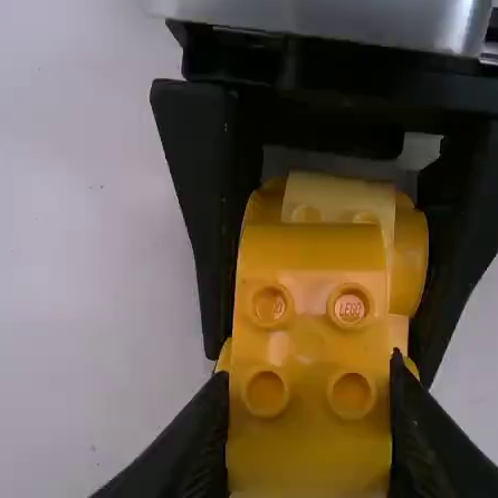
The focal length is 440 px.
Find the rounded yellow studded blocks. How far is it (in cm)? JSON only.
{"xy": [310, 265], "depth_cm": 9.1}
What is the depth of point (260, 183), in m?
0.162
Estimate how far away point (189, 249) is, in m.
0.154
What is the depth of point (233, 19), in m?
0.065
